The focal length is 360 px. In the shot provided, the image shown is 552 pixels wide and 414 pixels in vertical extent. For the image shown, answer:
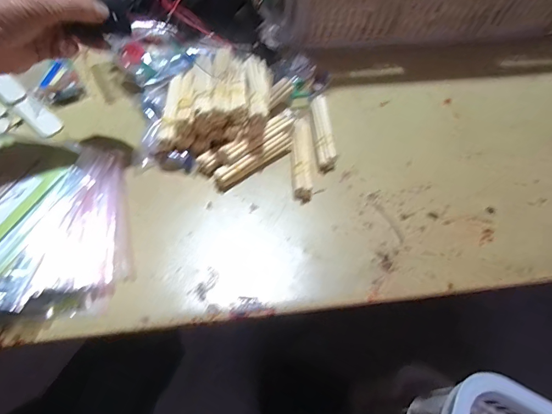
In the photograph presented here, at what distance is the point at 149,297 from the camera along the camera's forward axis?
0.33 meters

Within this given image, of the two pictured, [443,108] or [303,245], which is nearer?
[303,245]

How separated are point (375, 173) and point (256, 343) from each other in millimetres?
517

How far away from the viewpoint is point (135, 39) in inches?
17.64

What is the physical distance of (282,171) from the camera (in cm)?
42.2

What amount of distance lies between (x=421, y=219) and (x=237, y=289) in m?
0.21

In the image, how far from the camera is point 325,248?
0.38 m

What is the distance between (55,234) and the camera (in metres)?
0.31

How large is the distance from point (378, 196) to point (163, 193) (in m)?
0.24

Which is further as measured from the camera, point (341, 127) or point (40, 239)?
point (341, 127)

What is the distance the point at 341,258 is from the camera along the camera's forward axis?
0.37m

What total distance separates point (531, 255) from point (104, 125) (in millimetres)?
500

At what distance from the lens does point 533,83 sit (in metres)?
0.55

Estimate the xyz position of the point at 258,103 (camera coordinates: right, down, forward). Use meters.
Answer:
(-0.020, -0.111, 0.387)

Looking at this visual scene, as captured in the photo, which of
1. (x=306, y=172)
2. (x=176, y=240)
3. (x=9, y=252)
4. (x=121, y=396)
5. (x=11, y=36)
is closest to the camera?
(x=11, y=36)

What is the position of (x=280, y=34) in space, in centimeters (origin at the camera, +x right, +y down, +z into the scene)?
(0.6, -24.6, 51.8)

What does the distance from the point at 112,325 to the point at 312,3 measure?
458mm

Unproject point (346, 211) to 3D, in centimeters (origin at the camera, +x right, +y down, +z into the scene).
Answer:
(7.6, 0.5, 40.4)

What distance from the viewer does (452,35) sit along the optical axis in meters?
0.57

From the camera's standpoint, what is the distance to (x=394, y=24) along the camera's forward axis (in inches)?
21.42

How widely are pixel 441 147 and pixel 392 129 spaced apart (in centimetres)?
6.2

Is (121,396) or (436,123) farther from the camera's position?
(121,396)

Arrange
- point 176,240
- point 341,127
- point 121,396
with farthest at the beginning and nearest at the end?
point 121,396
point 341,127
point 176,240
